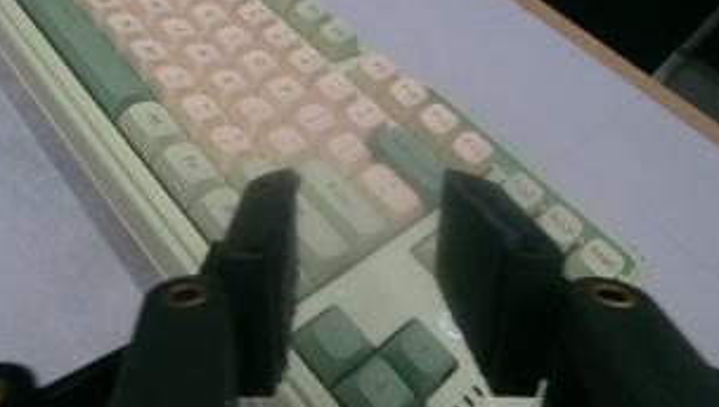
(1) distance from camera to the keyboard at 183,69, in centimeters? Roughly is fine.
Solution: Close to 20 cm.
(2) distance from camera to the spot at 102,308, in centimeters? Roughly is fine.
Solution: Close to 16 cm.
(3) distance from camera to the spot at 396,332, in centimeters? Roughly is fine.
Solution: Close to 16 cm.
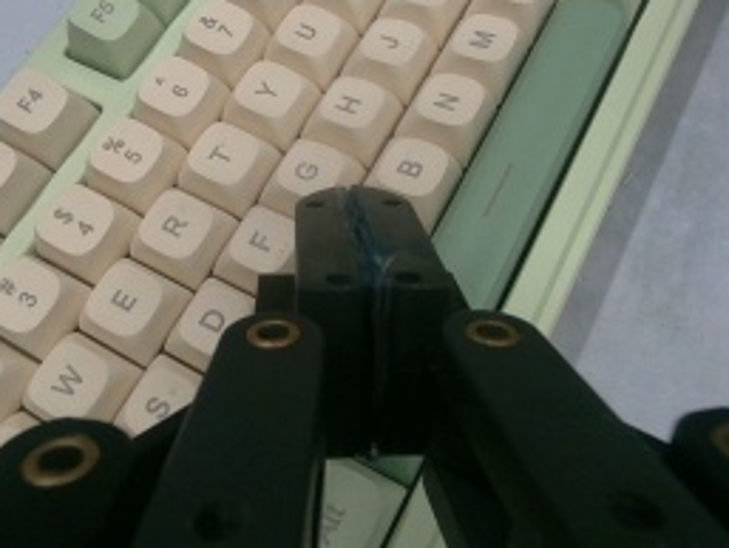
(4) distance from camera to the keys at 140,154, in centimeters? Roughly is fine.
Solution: Close to 13 cm.
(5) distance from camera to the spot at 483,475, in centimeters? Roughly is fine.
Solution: Close to 8 cm.
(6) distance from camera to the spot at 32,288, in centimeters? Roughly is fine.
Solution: Close to 12 cm.
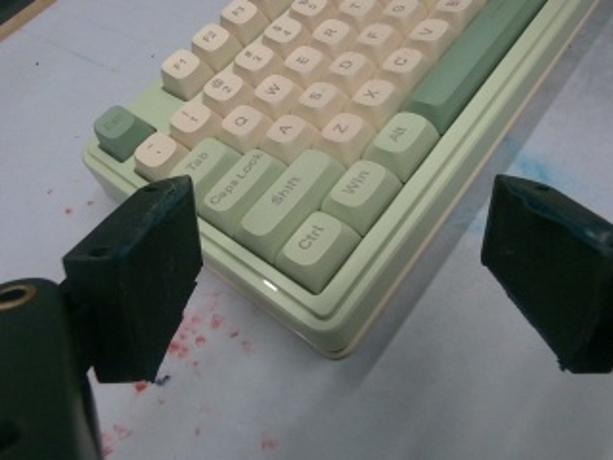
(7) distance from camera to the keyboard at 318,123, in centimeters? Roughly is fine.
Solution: Close to 15 cm.
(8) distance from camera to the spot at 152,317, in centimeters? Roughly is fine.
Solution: Close to 8 cm.
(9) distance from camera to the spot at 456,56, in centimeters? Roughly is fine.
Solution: Close to 15 cm.
